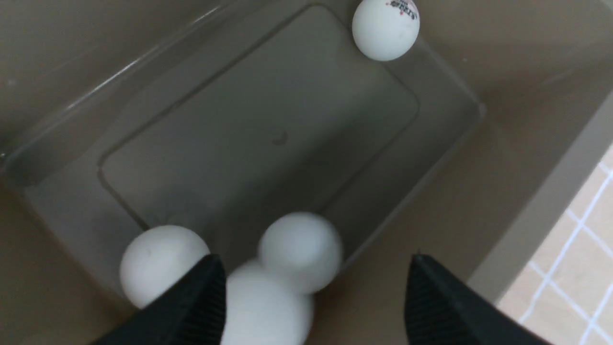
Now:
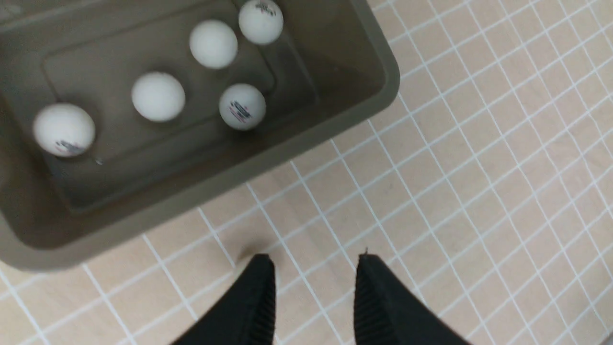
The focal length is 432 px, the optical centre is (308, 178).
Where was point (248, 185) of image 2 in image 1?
hidden
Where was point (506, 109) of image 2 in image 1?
out of view
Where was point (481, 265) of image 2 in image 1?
out of view
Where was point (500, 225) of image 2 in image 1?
out of view
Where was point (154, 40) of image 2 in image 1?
[247, 96]
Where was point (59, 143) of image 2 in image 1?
hidden
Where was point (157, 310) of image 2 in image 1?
out of view
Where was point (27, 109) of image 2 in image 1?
[100, 251]
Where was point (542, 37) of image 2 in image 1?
out of view
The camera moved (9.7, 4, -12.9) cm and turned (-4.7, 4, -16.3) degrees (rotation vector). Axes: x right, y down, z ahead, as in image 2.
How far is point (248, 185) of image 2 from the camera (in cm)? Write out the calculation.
Same point in image 1: hidden, so can't triangulate
Estimated depth ≈ 38.7 cm
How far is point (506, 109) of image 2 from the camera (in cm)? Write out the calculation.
Same point in image 1: out of view, so can't triangulate
Estimated depth ≈ 50.3 cm
